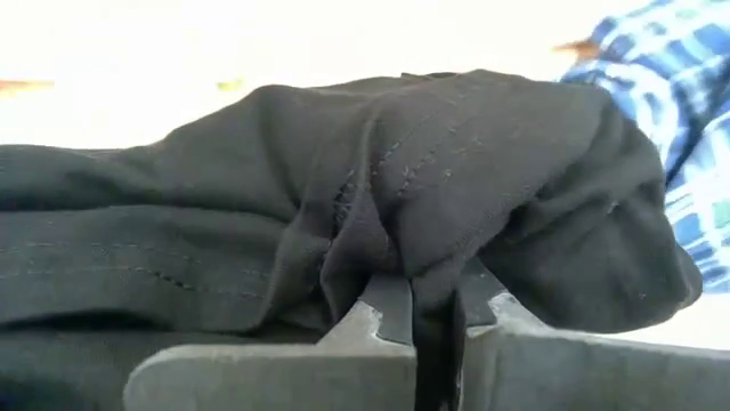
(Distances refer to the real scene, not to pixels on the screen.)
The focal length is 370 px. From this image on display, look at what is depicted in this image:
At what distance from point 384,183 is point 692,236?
0.678 feet

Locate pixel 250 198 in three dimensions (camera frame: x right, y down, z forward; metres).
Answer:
(-0.037, -0.003, 0.116)

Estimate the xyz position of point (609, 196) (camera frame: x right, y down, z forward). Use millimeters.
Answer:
(67, -3, 102)

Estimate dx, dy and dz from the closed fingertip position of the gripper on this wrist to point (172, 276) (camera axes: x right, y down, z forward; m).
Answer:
(-0.069, 0.003, 0.001)

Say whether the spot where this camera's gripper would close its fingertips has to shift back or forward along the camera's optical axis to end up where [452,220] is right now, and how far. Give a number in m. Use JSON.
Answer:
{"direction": "back", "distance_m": 0.021}

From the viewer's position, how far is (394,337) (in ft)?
0.198

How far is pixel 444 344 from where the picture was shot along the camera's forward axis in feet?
0.227

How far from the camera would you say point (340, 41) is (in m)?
0.304

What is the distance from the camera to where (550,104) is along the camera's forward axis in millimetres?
103

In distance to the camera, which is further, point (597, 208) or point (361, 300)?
point (597, 208)

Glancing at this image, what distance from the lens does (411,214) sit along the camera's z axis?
0.302 ft

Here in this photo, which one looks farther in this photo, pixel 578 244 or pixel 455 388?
pixel 578 244

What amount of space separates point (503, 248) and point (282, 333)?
6.8 cm

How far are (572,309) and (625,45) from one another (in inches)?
6.93

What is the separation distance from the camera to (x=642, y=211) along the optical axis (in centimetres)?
10.6

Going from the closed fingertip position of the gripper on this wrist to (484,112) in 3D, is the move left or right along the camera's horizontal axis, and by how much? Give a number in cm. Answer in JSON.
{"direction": "right", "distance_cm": 2.1}

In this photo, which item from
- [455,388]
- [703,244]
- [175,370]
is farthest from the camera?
[703,244]

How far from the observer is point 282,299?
0.102 meters

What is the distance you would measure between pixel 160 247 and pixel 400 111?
84mm

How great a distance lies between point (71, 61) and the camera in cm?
22.1

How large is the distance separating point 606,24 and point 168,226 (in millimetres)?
256

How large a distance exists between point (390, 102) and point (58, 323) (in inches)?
4.44

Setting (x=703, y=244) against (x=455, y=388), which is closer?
(x=455, y=388)

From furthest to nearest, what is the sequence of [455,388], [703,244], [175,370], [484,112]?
[703,244] > [484,112] > [455,388] > [175,370]

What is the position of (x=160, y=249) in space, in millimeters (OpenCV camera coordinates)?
(-64, 13, 113)

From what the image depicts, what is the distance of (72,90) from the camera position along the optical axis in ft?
0.733

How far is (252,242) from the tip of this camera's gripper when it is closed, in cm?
4.6
